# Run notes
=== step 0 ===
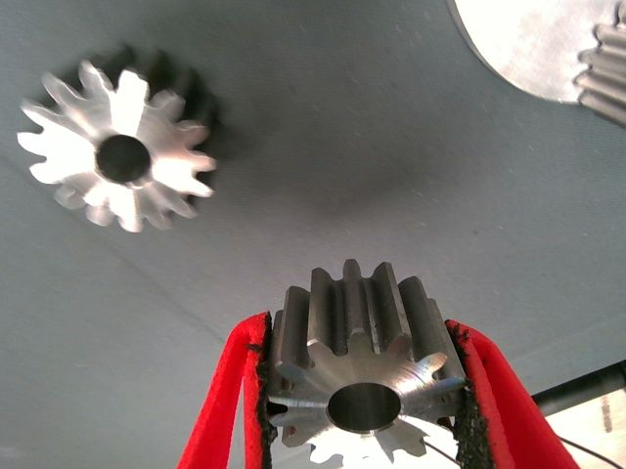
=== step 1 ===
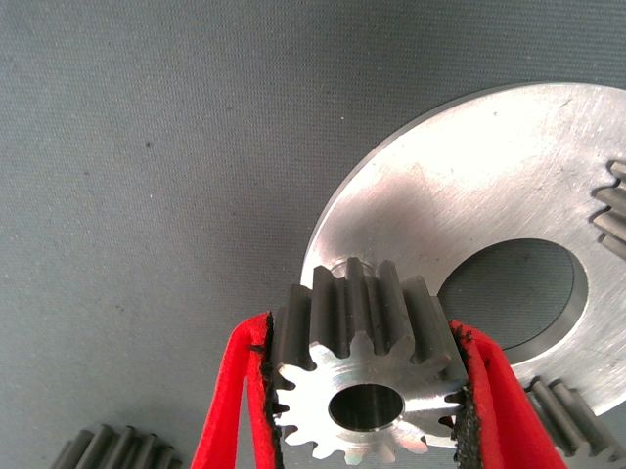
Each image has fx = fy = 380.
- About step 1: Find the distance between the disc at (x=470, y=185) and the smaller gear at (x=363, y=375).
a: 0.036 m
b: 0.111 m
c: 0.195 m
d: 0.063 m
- d
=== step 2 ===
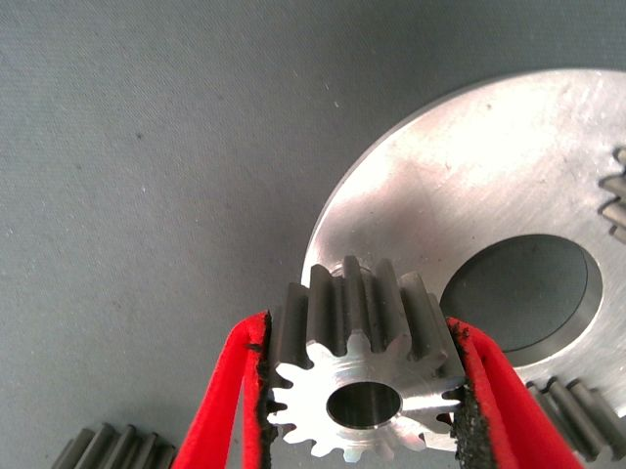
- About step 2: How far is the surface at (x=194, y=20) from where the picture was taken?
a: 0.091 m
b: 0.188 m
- a
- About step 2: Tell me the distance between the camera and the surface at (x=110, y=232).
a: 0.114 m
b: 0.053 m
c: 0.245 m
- a
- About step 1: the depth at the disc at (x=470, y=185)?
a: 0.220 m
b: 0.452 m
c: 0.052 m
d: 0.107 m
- d
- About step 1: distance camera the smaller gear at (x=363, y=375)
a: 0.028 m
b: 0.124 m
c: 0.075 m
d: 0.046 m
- c
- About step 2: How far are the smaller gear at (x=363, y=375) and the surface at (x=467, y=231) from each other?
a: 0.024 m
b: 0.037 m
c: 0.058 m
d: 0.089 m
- c
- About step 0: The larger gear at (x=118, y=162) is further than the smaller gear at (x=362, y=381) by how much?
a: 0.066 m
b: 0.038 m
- b
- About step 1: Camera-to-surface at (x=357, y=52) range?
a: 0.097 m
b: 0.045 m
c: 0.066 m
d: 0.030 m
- a
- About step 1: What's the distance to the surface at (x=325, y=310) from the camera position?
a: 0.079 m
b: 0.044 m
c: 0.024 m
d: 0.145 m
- a
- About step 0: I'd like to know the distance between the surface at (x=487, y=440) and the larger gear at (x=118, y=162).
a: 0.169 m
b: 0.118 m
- b
